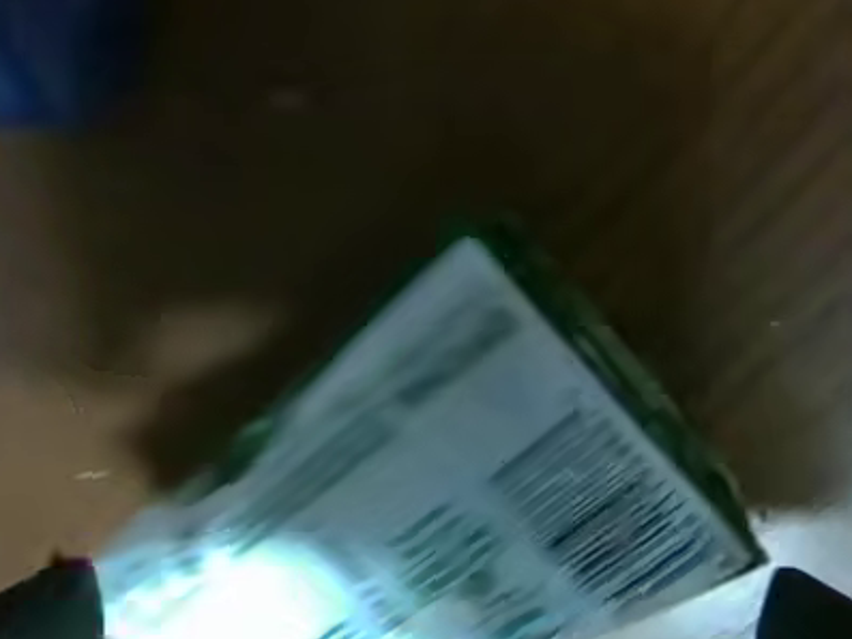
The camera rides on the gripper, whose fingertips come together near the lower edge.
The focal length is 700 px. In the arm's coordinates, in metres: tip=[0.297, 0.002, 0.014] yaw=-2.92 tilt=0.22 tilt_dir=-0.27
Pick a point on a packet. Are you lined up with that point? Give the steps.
Packet: at (458, 498)
Going straight down, the gripper lands at: (427, 621)
Offset right in the image ≈ 0.004 m
Offset up in the image ≈ 0.022 m
Image right, in the arm's axes = (cos(yaw), sin(yaw)) = (cos(-2.92), sin(-2.92)) = (-0.976, -0.220)
Image up, in the arm's axes = (-sin(yaw), cos(yaw)) = (0.220, -0.976)
Move = offset right × image right + offset up × image up = 0.004 × (-0.976, -0.220) + 0.022 × (0.220, -0.976) = (0.001, -0.022) m
Goal = tip + move = (0.297, 0.002) + (0.001, -0.022) = (0.298, -0.020) m
Length of the move = √(0.001² + (-0.022)²) = 0.022 m
Lined up (within 0.02 m)? 0.022 ≥ 0.02, so no
